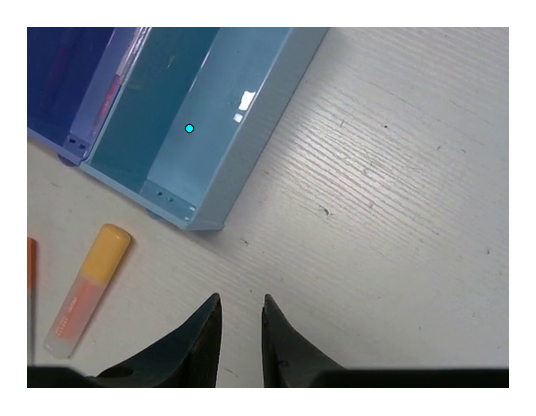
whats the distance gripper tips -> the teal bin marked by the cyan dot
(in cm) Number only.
17.5
